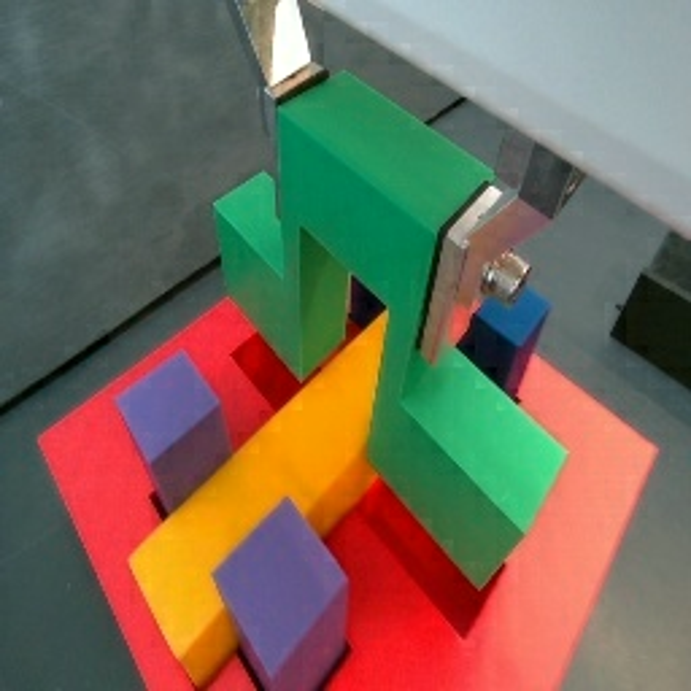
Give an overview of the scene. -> A gripper is holding a green piece with a raised arch and two side feet over a base with slots in it. A yellow bar passes under the arch, and purple and blue blocks stand around it. The floor and backdrop are grey.
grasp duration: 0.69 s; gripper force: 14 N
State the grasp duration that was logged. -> The grasp duration was 0.69 s.
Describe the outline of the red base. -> A flat, four-sided board
What's the camera depth reading for the spot at [265, 519]? -> 13.8 centimeters
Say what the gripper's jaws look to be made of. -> Shiny metal, with dark pads
How far is the spot at [52, 430] from where the picture was taken? -> 21.9 centimeters
how far behind the spot at [268, 257], depth-wise, is the red board at [95, 446]? -> 3.4 centimeters
